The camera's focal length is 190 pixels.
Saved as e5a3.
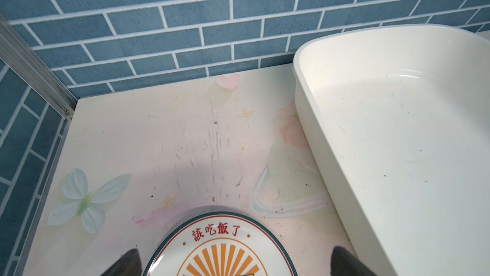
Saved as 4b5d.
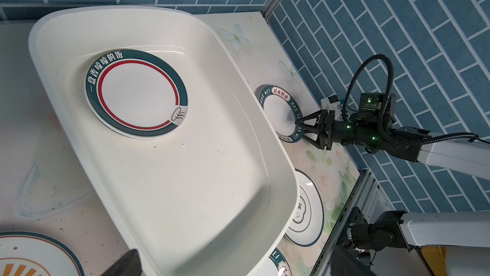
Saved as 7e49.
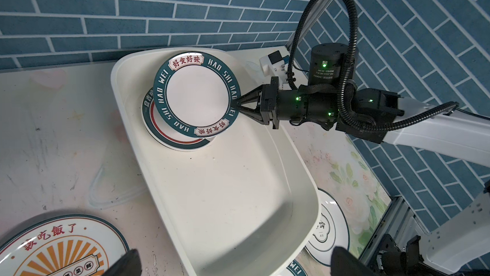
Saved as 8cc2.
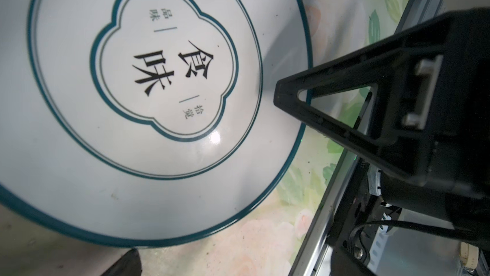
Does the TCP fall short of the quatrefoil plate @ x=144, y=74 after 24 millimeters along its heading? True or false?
true
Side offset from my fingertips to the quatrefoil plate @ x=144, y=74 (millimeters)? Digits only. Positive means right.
-47
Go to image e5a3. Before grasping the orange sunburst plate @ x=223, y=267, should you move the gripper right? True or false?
false
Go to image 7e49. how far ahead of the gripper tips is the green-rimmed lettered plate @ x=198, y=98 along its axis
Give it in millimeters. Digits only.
339
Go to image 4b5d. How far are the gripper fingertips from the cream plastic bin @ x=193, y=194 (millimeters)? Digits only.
292
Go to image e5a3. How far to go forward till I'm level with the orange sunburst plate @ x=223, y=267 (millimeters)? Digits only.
88
